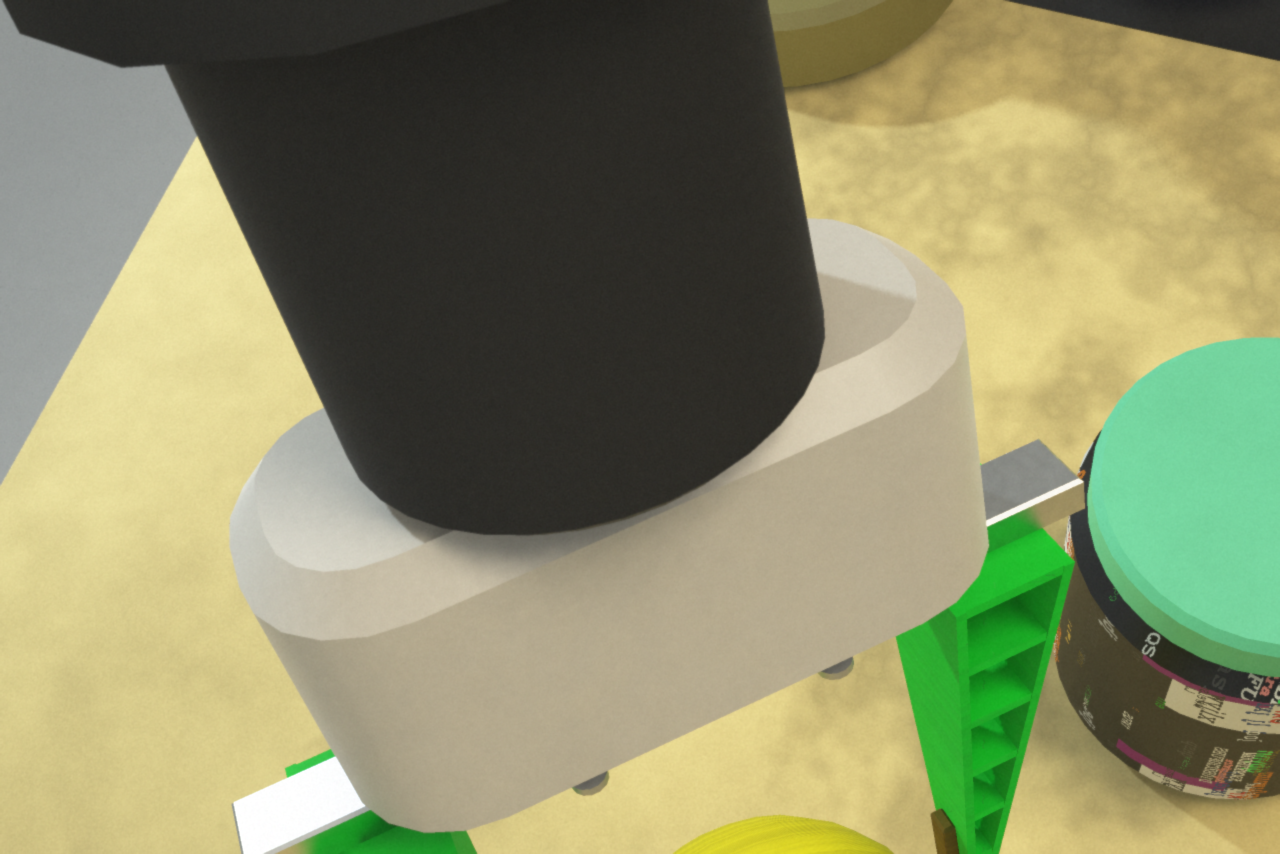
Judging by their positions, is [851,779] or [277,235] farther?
[851,779]

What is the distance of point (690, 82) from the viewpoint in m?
0.126

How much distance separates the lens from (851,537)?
6.71 inches

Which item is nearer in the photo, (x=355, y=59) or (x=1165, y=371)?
(x=355, y=59)

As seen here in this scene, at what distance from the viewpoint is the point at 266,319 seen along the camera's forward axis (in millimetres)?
514

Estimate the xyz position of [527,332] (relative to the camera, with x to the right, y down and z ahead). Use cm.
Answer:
(-1.0, -0.8, 13.2)

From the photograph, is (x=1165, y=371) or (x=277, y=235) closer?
(x=277, y=235)

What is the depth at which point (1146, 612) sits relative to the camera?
0.315 metres

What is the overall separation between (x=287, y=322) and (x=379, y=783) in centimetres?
5.7

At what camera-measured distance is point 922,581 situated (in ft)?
0.588

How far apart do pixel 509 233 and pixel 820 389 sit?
0.049 meters

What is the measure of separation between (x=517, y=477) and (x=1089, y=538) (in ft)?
0.731

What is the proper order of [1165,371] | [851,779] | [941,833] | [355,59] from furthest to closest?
[851,779], [1165,371], [941,833], [355,59]

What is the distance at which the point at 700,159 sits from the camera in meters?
0.130

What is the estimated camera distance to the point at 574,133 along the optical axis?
12.1 cm

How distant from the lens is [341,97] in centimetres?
11.8

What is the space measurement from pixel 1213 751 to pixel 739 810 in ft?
0.403

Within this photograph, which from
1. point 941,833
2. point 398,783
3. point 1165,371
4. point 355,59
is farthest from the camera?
point 1165,371

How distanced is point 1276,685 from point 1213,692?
1.3 cm

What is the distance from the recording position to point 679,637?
0.169 metres

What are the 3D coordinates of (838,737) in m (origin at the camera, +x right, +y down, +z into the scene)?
(0.054, 0.084, 0.406)

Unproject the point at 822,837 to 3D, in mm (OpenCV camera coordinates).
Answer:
(31, 70, 254)

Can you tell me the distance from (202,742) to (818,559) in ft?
1.043
